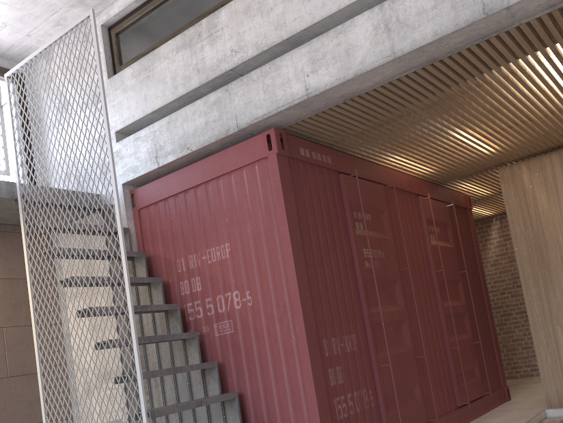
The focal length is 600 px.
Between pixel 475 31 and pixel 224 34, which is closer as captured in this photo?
pixel 475 31

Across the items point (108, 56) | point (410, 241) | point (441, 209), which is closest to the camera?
point (108, 56)

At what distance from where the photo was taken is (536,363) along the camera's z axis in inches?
430

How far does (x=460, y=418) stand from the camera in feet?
22.5

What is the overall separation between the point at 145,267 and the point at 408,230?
10.2 feet

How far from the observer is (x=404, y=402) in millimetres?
5874

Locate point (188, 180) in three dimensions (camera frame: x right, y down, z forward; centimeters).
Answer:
(-88, -29, 579)

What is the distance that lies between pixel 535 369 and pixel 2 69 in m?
9.92

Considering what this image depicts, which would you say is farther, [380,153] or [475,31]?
[380,153]

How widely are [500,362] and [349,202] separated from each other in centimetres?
420

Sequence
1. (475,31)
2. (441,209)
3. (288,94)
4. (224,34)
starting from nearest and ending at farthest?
(475,31) → (288,94) → (224,34) → (441,209)

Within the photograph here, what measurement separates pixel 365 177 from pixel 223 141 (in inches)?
67.1

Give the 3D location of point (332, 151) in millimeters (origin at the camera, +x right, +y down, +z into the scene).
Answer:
(503, -581, 6002)

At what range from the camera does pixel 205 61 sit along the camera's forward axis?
18.5 ft

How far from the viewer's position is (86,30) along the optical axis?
6789mm

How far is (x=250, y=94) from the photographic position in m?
5.29

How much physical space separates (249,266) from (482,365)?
4.33 metres

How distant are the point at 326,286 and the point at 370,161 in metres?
2.04

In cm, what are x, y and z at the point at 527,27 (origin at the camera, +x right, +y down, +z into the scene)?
(173, -128, 435)

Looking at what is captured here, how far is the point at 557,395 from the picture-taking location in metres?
7.06

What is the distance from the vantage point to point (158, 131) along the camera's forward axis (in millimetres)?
5957

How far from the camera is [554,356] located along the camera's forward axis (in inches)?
281

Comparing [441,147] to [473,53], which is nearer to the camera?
[473,53]
